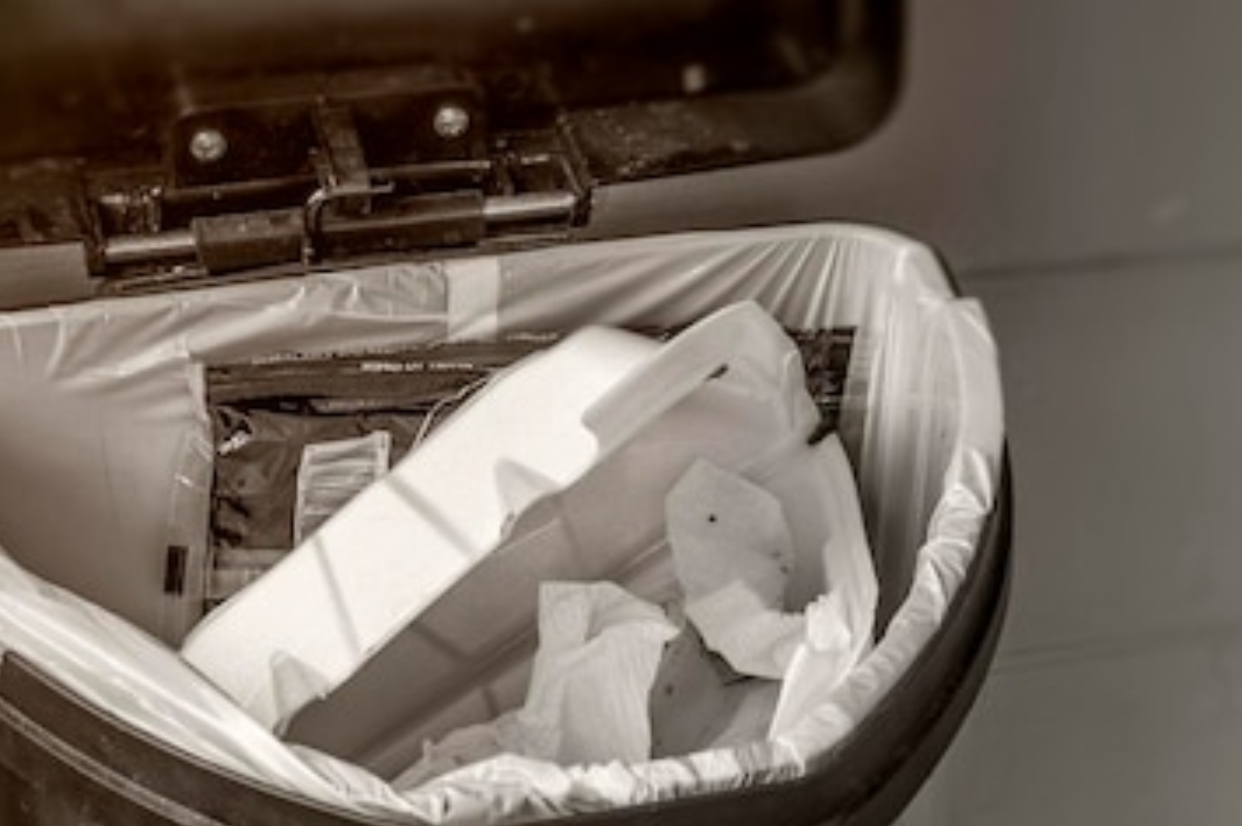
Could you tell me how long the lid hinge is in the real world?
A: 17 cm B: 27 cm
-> A: 17 cm
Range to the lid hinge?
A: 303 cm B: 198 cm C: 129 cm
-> C: 129 cm
